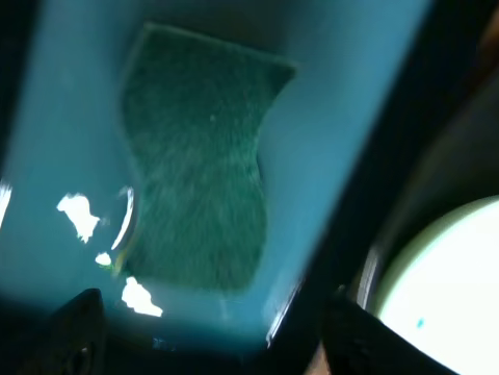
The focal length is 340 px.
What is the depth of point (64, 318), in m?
0.073
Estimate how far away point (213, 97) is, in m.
0.166
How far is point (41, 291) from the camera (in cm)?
18.2
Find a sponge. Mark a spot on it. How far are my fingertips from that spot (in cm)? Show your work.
Where the fingertips would meet: pixel (209, 308), depth ≈ 9.5 cm
Sponge: pixel (201, 198), depth ≈ 18.1 cm
Forward = object depth - fingertip depth = 18.1 - 9.5 = 8.6 cm
Right of the fingertips ≈ -0.5 cm
Down from the fingertips ≈ -2.8 cm
Total distance = sqrt(forward^2 + right^2 + down^2) = sqrt(8.6^2 + (-0.5)^2 + (-2.8)^2) = 9.1 cm
